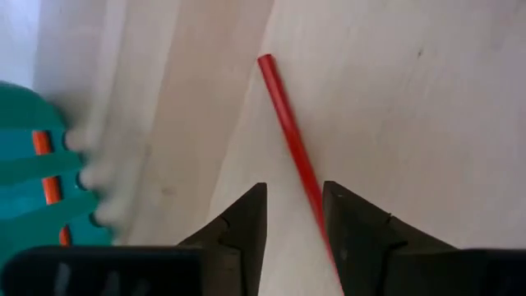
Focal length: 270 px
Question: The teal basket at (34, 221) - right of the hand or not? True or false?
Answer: false

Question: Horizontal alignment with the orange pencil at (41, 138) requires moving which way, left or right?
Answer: left

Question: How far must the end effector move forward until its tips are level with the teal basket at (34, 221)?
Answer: around 1.1 centimetres

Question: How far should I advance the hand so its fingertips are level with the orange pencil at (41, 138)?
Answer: around 6.1 centimetres

